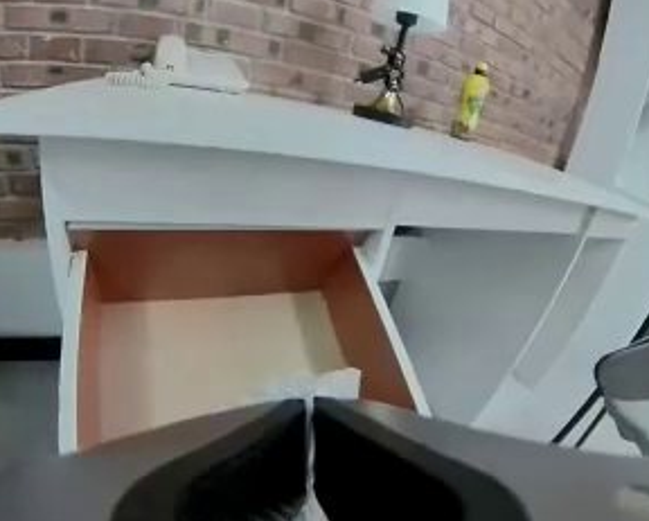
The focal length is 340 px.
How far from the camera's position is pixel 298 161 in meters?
0.277

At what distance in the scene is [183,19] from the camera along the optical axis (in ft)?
1.908

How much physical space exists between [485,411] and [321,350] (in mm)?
853

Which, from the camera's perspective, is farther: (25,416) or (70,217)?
(25,416)

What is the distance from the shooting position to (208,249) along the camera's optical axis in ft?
1.054

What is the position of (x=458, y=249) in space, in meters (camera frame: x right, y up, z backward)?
(0.373, 0.029, -0.916)

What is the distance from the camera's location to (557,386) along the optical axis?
106.2 cm

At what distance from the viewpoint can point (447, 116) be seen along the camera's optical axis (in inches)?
39.94

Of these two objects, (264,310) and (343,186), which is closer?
(343,186)

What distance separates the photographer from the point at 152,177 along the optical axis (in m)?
0.238

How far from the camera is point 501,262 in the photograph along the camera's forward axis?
0.789 metres

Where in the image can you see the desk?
(271, 152)

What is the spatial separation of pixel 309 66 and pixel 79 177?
2.274 ft

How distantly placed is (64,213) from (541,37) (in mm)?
1539

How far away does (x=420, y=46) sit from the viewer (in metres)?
0.847

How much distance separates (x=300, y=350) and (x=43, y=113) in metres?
0.339

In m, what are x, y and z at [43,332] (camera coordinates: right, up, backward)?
(-0.761, -0.209, -0.764)

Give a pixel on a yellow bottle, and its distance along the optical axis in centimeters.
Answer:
(474, 100), 80.1 centimeters

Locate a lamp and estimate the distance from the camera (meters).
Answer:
(406, 3), 0.514 meters

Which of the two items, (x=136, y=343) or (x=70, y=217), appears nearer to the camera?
(x=70, y=217)
